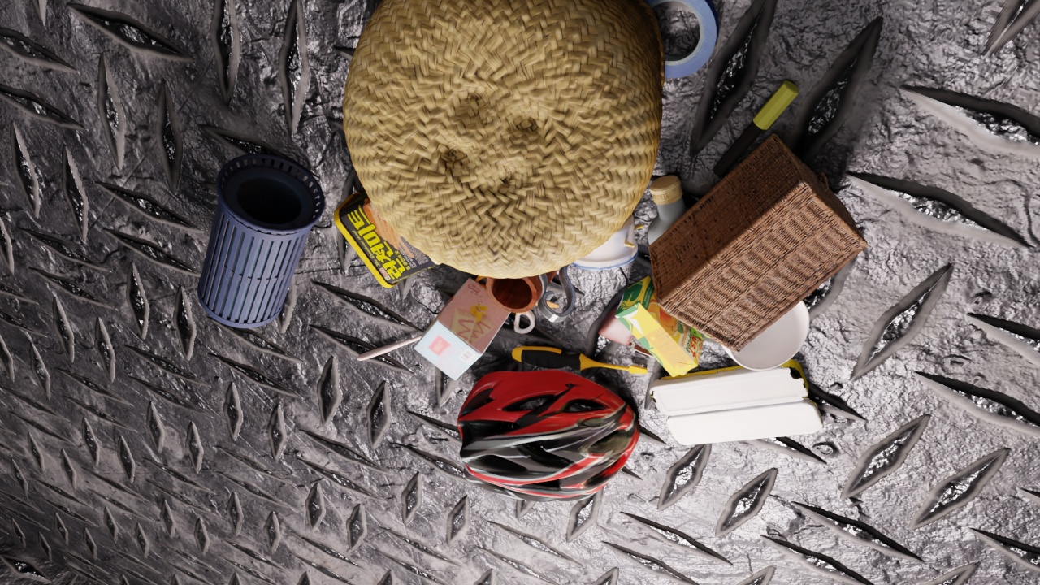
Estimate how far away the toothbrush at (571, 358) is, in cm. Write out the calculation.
Opposite edges: (510, 354), (644, 366)
True size across the line of sight ≈ 19.1 cm
Size in pixels = sqrt((644 - 510)^2 + (366 - 354)^2) = 135 px
Focal length ≈ 750 px
Distance from the camera = focal length * true size / size in pixels = 750 * 19.1 / 135 = 106.1 cm
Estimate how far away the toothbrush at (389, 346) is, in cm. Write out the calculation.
Opposite edges: (357, 359), (422, 336)
True size across the line of sight ≈ 11.0 cm
Size in pixels = sqrt((422 - 357)^2 + (359 - 336)^2) = 69 px
Distance from the camera = focal length * true size / size in pixels = 750 * 11.0 / 69 = 119.6 cm
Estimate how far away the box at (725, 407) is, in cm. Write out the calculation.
Opposite edges: (657, 409), (808, 392)
True size across the line of sight ≈ 20.7 cm
Size in pixels = sqrt((808 - 657)^2 + (409 - 392)^2) = 152 px
Distance from the camera = focal length * true size / size in pixels = 750 * 20.7 / 152 = 102.1 cm
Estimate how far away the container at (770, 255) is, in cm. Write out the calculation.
Opposite edges: (677, 319), (828, 182)
True size across the line of sight ≈ 21.2 cm
Size in pixels = sqrt((828 - 677)^2 + (319 - 182)^2) = 204 px
Distance from the camera = focal length * true size / size in pixels = 750 * 21.2 / 204 = 77.9 cm
